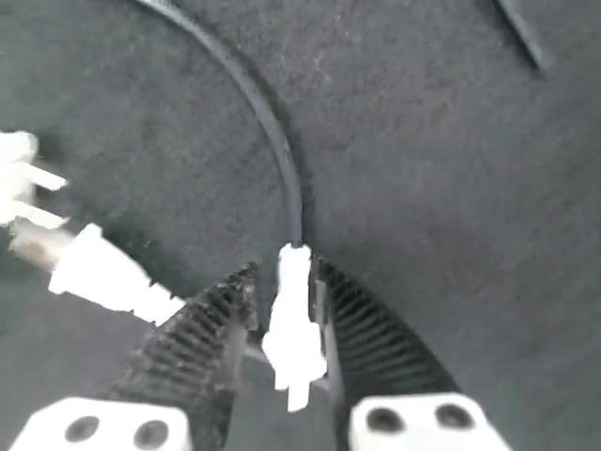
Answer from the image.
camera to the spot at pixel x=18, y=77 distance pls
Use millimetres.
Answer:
~115 mm
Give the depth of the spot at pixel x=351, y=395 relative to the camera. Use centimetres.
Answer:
~8 cm
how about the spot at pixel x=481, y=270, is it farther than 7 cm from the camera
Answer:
yes
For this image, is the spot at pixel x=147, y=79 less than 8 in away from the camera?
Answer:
yes
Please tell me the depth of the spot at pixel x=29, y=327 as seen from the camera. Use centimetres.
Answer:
~15 cm
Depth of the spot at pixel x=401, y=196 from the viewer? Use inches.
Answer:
~5 in
